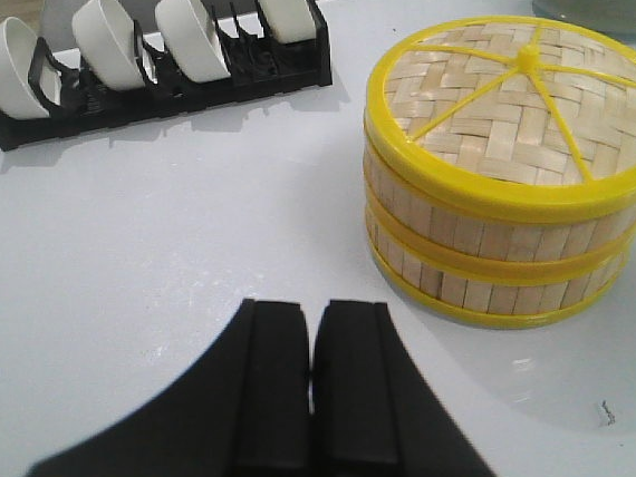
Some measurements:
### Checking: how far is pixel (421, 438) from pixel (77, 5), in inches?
35.1

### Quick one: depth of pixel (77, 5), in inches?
31.4

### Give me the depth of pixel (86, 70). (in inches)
26.9

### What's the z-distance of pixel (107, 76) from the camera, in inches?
24.0

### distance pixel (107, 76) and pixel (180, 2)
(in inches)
4.6

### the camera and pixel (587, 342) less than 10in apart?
Nope.

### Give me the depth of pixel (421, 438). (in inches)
3.1

